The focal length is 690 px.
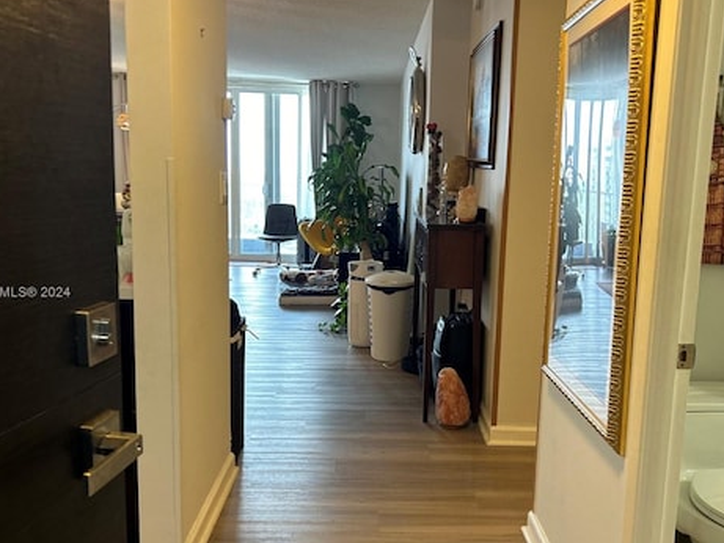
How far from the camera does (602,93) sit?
5.93ft

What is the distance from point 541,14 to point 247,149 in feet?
22.7

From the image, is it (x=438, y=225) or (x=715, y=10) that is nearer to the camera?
(x=715, y=10)

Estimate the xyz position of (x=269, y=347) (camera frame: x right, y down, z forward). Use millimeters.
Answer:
(-704, 582, 5237)

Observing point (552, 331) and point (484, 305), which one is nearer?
point (552, 331)

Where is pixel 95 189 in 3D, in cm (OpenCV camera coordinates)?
(-39, -12, 101)

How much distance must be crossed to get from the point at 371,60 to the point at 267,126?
2873 millimetres

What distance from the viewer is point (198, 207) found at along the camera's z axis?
2345 mm

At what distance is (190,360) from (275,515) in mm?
784

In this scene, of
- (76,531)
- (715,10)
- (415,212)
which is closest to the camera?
(76,531)

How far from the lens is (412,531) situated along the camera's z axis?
2.53 meters

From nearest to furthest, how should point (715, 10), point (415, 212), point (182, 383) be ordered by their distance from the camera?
point (715, 10), point (182, 383), point (415, 212)

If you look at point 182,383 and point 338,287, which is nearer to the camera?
point 182,383

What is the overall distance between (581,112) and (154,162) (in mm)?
1247

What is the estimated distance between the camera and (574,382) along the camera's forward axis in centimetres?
198

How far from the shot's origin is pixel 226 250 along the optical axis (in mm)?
2892

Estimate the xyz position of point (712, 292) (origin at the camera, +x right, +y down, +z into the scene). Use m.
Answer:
(1.18, 0.07, 2.30)

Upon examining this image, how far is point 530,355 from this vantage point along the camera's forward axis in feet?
11.1

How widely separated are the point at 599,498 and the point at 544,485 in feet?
1.85

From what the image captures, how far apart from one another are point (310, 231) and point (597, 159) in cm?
576

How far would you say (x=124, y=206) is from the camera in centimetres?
264

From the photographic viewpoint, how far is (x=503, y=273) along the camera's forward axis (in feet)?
10.9

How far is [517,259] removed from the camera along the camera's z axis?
3.30 metres
